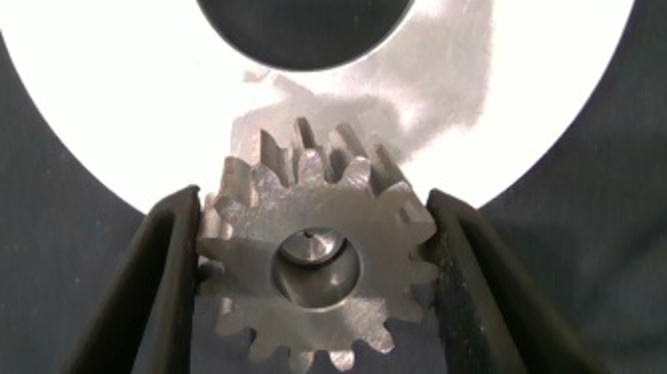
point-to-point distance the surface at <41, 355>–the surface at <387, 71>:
114mm
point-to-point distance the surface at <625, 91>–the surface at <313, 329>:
94mm
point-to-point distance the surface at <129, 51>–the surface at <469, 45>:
73mm
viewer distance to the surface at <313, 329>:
112mm
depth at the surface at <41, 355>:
162mm
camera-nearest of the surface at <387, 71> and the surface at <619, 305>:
the surface at <387, 71>
